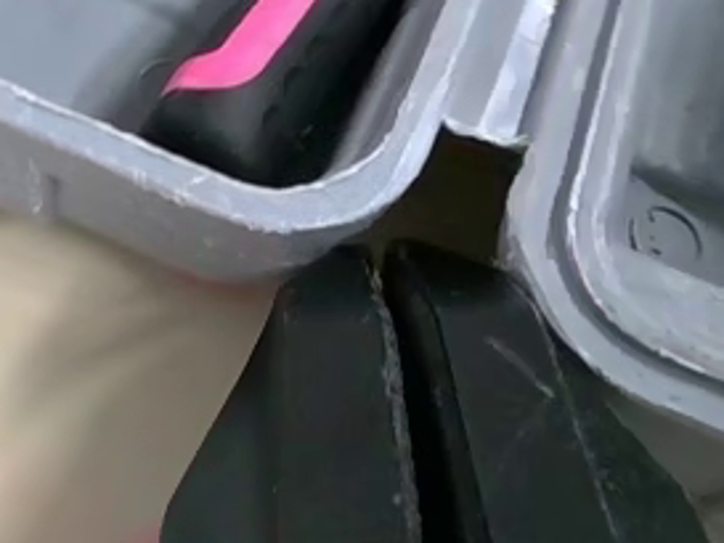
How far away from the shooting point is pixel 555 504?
63 millimetres

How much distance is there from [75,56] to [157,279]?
0.023m

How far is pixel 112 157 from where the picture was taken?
0.078m

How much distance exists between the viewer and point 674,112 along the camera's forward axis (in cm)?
11.5

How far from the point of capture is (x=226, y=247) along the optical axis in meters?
0.084

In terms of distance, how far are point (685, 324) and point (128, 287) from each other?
49mm

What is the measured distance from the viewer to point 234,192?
0.259ft

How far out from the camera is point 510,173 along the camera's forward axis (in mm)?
85

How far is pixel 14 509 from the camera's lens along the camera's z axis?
0.303 ft

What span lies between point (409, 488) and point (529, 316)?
18 mm

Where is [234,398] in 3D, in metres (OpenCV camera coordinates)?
(-0.009, 0.009, 0.073)

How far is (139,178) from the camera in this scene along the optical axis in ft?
0.258

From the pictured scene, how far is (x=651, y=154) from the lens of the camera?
112 millimetres

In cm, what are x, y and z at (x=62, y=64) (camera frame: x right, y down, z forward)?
(-2.9, -2.0, 9.8)

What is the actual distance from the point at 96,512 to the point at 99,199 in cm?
2.8

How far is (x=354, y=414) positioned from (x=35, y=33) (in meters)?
0.055

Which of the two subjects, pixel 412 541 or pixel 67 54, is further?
pixel 67 54

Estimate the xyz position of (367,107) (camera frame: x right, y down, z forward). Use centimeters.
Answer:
(0.0, -1.4, 9.0)

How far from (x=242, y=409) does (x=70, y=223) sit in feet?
0.113
